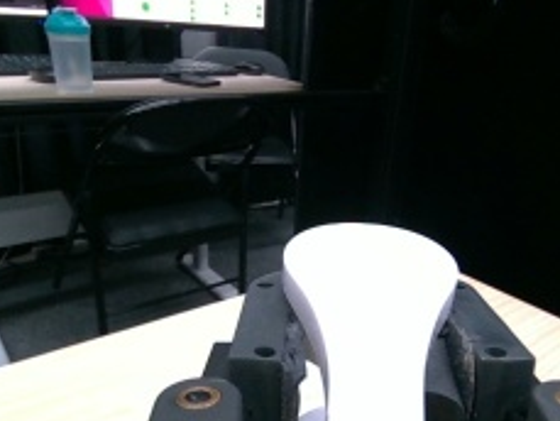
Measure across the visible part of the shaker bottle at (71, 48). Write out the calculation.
Physical span ≈ 8.1 cm
Opposite edges: (49, 50), (88, 47)
Span in the image = √((88 − 49)² + (50 − 47)²) = 39 px
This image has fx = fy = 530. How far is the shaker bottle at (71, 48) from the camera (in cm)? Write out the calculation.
Distance = focal length × physical span ÷ span in the image = 530 × 8.1 ÷ 39 = 110.1 cm
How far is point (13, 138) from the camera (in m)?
1.787
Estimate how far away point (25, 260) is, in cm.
202.1
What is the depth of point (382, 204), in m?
1.619
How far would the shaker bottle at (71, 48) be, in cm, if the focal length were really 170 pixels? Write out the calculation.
Distance = focal length × physical span ÷ span in the image = 170 × 8.1 ÷ 39 = 35.3 cm
